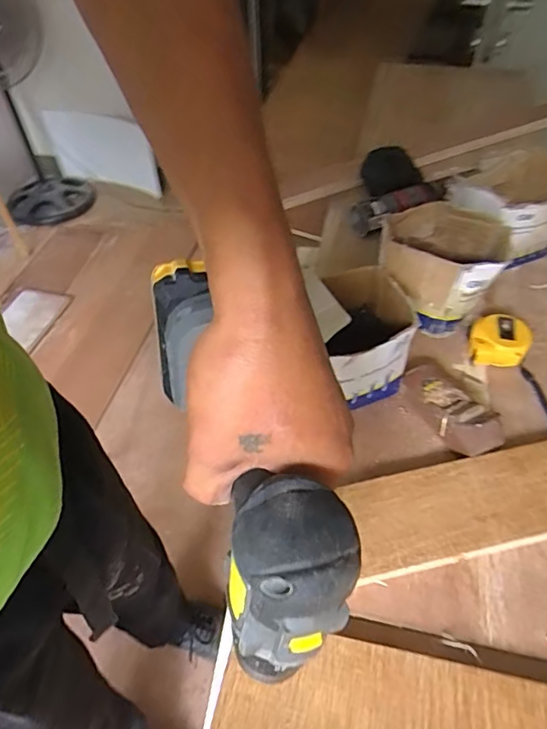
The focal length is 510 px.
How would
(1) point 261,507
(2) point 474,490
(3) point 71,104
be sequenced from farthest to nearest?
(3) point 71,104 > (2) point 474,490 > (1) point 261,507

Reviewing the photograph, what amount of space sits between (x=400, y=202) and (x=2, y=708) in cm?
70.0

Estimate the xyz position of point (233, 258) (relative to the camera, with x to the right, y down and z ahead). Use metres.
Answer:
(-0.017, -0.046, 0.218)

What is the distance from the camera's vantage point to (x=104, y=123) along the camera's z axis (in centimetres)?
213.6

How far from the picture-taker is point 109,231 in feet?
6.794

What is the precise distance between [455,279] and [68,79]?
1.891 metres

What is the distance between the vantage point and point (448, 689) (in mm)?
346

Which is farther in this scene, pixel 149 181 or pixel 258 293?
pixel 149 181

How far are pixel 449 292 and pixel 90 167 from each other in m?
2.140

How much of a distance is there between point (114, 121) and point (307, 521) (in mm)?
2301

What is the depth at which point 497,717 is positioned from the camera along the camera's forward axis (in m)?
0.334

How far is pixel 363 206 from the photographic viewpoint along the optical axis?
699 mm

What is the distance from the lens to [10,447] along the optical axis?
0.321 meters

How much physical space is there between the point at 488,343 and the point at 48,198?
214.7 centimetres

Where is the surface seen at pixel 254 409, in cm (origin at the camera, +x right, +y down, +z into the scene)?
(-0.8, 1.9, 21.8)

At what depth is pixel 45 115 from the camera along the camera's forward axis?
6.969 ft

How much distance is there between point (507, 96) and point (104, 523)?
1.118 metres

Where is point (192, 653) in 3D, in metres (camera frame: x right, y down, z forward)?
(-0.178, 0.634, 1.105)

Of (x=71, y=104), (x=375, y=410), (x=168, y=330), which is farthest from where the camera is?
(x=71, y=104)

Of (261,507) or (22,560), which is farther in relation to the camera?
(22,560)

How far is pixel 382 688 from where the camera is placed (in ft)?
1.143

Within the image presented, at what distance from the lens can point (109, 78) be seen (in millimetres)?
1729
